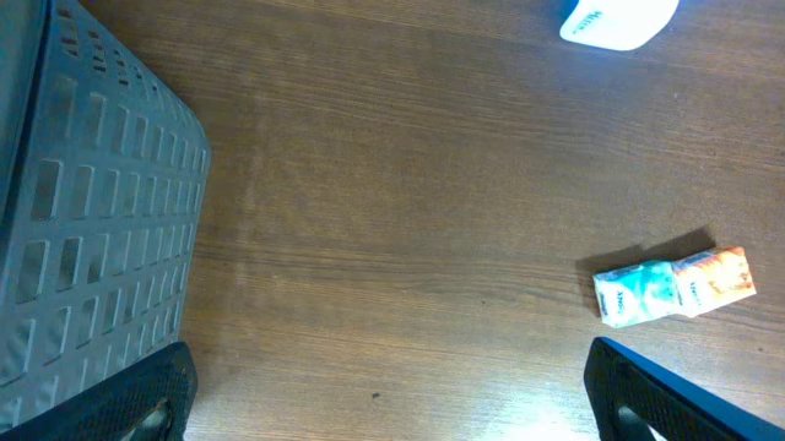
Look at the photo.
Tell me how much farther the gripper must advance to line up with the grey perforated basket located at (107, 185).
It's 0.137 meters.
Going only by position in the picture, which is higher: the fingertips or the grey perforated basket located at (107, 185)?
The grey perforated basket located at (107, 185) is higher in the picture.
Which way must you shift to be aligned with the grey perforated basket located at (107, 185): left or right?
I'm going with left.
